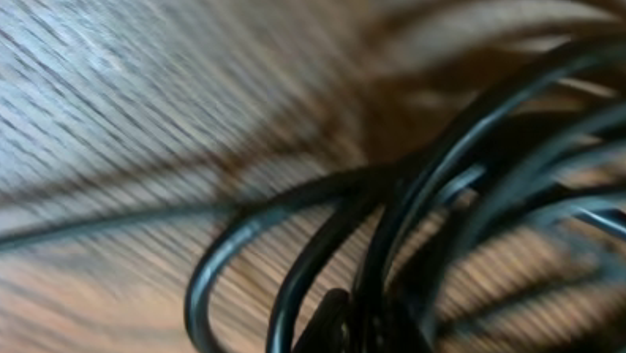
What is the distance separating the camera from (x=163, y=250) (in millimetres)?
129

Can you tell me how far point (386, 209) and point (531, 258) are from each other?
5.5 centimetres

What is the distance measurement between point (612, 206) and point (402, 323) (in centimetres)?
6.3

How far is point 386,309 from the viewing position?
83 millimetres

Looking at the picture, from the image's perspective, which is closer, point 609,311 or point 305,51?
point 305,51

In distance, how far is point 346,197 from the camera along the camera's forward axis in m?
0.111

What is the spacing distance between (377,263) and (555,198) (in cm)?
4.2

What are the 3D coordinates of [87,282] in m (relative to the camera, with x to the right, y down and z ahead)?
(-0.055, 0.026, 0.136)

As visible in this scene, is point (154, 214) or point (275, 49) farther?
point (154, 214)

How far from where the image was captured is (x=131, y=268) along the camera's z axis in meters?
0.133

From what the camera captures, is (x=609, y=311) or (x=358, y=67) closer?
(x=358, y=67)

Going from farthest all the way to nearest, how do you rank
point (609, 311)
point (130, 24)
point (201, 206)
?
1. point (609, 311)
2. point (201, 206)
3. point (130, 24)

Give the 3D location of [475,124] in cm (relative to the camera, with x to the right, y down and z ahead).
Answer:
(3.0, -0.9, 9.1)

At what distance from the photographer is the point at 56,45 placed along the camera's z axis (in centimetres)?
9.5

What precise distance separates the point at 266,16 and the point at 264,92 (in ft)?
0.052

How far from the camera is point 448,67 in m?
0.097

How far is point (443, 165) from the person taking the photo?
0.094m

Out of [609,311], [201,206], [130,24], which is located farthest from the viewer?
[609,311]

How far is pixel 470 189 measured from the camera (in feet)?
0.335

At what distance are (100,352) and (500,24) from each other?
136mm

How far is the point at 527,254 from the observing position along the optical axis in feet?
0.430

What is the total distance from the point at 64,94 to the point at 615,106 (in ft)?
0.346

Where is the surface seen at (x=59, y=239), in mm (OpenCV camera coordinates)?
(-57, 14, 125)
